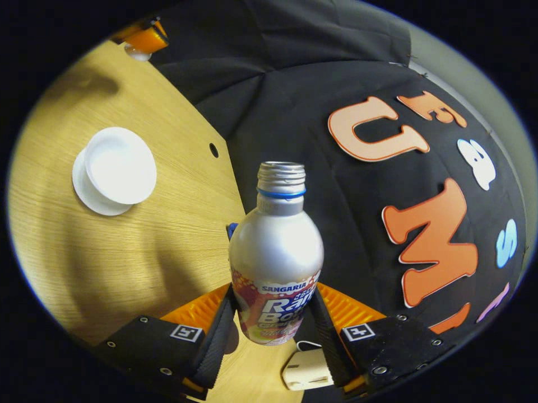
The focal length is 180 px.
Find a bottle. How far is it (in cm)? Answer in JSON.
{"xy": [276, 262], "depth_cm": 8.6}
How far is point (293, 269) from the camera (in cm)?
8.7
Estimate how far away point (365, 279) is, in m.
0.348
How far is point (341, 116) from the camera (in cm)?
47.9
